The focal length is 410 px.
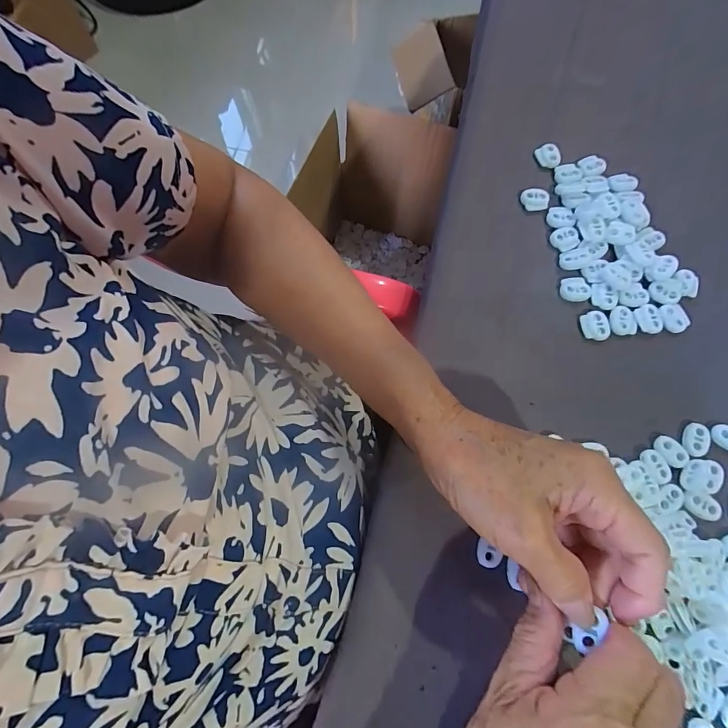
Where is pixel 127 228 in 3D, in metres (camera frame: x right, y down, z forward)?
(-0.120, -0.069, 0.206)

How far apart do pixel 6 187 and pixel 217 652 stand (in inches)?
8.59

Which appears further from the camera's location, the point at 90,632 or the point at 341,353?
the point at 341,353

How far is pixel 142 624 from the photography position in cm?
15.5

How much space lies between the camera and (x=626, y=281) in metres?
0.305

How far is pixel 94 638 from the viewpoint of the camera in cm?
14.9

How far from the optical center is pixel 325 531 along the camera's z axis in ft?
0.810

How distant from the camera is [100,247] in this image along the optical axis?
0.632ft

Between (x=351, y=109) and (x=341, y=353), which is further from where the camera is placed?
(x=351, y=109)

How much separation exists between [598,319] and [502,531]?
0.625ft

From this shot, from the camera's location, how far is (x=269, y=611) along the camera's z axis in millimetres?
223

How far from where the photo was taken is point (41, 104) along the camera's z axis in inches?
6.25

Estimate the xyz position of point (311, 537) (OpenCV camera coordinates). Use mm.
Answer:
(-31, 102, 238)

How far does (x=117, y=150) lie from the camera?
18.8 cm

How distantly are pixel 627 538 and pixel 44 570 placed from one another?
0.235 metres

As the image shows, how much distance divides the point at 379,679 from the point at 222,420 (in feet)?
0.580

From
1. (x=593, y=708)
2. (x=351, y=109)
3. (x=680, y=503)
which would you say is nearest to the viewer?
(x=593, y=708)

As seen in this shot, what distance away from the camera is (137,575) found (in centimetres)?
15.4

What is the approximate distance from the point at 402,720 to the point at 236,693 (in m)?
0.092

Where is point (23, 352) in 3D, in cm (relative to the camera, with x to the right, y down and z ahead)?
(-10.5, -0.3, 12.5)

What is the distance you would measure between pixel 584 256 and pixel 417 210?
1.929 ft

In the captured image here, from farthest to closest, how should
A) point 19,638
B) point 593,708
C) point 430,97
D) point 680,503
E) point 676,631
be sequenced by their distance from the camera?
point 430,97 > point 680,503 > point 676,631 > point 593,708 > point 19,638

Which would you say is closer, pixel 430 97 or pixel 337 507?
pixel 337 507
